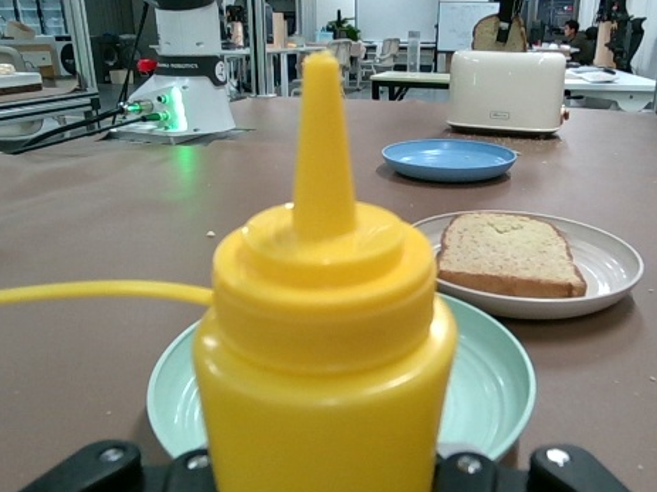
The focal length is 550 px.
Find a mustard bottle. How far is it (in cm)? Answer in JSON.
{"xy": [319, 375], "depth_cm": 8.2}
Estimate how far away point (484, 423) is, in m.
0.276
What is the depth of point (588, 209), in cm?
65.6
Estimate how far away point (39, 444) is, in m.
0.266
